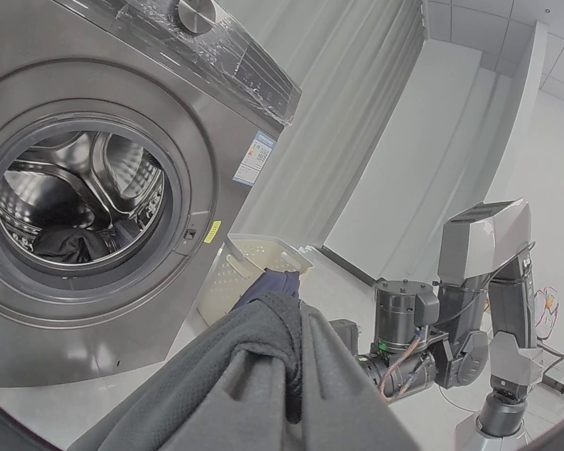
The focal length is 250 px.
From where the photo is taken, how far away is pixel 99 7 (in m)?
0.161

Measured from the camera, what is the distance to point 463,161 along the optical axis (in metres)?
2.141

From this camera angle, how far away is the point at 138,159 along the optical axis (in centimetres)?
61.0

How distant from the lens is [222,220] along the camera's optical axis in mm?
520

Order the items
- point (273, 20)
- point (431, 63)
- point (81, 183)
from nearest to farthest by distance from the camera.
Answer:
point (81, 183), point (273, 20), point (431, 63)

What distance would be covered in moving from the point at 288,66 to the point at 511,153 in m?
1.695

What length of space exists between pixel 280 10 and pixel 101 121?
3.275ft

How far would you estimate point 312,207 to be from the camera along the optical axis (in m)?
2.076

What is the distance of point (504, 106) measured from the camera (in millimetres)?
1897

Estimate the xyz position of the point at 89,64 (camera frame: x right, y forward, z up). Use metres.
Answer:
(-0.230, 0.201, 0.175)

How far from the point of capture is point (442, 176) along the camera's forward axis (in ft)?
7.344

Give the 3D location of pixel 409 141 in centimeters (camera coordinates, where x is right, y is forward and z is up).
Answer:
(136.0, 230.3, 84.6)

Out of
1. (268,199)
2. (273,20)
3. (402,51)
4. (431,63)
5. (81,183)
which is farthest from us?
(431,63)

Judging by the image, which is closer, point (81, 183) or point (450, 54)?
point (81, 183)

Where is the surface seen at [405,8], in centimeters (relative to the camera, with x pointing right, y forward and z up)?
(111.6, 148.0, 187.5)

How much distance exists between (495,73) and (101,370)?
381.0 cm

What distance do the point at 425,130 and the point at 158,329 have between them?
9.079 ft

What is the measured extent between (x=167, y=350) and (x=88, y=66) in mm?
698

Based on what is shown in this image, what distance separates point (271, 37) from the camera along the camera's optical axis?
0.872m

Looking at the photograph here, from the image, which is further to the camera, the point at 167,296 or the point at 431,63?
the point at 431,63

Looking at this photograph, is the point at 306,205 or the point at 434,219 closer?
the point at 306,205

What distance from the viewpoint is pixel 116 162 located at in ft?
1.816

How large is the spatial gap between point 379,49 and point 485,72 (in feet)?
5.497
